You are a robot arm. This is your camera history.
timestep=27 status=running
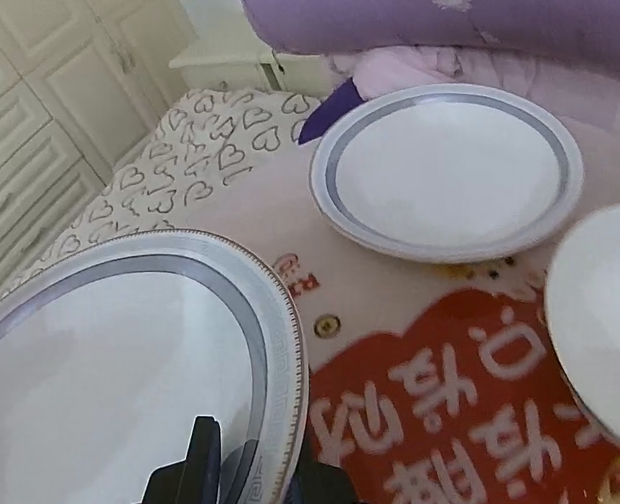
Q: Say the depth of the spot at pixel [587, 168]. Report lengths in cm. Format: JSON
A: {"answer_cm": 27.4}
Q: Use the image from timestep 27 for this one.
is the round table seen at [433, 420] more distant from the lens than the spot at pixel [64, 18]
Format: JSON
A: {"answer": false}
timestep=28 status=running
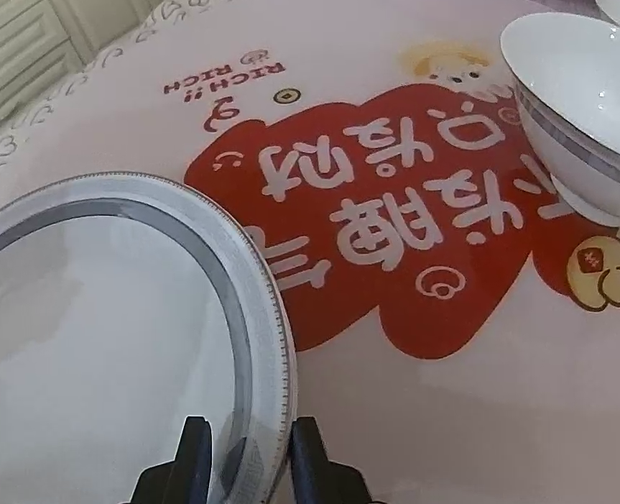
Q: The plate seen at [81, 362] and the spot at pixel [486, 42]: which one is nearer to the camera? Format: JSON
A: {"answer": "plate seen at [81, 362]"}
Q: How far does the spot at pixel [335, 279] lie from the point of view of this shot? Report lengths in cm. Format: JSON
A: {"answer_cm": 17.3}
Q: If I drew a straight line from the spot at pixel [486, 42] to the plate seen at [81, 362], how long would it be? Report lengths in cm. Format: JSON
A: {"answer_cm": 31.1}
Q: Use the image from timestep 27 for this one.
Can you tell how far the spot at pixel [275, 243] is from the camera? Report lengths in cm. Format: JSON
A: {"answer_cm": 30.9}
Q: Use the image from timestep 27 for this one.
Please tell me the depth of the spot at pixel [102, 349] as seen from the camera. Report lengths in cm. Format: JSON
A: {"answer_cm": 16.6}
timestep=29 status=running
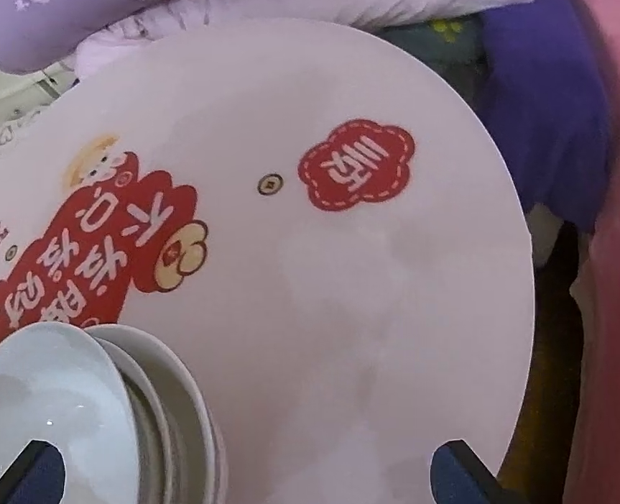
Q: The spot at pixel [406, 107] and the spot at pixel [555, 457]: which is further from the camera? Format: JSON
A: {"answer": "spot at pixel [555, 457]"}
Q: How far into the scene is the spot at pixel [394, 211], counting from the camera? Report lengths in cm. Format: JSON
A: {"answer_cm": 22.9}
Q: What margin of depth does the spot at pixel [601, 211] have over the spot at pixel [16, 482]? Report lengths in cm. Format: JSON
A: {"answer_cm": 43.4}
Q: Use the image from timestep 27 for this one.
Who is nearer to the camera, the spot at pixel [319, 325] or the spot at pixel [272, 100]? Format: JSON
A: {"answer": "spot at pixel [319, 325]"}
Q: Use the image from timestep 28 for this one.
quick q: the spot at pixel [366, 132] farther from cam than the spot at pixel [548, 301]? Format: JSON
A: {"answer": true}
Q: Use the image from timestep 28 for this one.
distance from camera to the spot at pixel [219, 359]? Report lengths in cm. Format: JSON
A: {"answer_cm": 13.4}
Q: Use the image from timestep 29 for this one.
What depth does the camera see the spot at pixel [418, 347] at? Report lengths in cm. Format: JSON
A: {"answer_cm": 19.1}
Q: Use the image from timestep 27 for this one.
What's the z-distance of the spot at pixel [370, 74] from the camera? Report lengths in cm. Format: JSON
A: {"answer_cm": 59.6}
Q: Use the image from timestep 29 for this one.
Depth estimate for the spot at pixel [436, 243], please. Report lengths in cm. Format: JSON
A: {"answer_cm": 21.3}
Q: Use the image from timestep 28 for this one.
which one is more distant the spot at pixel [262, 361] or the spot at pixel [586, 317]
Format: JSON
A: {"answer": "spot at pixel [586, 317]"}
